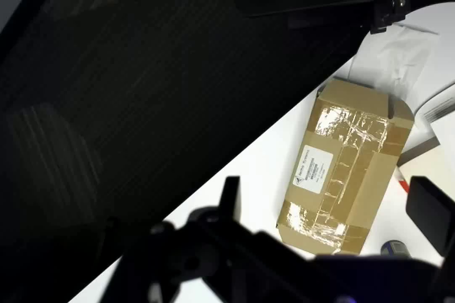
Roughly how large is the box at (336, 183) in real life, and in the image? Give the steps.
Actual size ≈ 30.7 cm
Endpoints: (311, 252), (372, 89)
Size in pixels = sqrt((372 - 311)^2 + (252 - 89)^2) = 174 px
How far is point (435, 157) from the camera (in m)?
0.535
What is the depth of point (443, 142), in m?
0.518
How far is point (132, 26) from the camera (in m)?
1.244
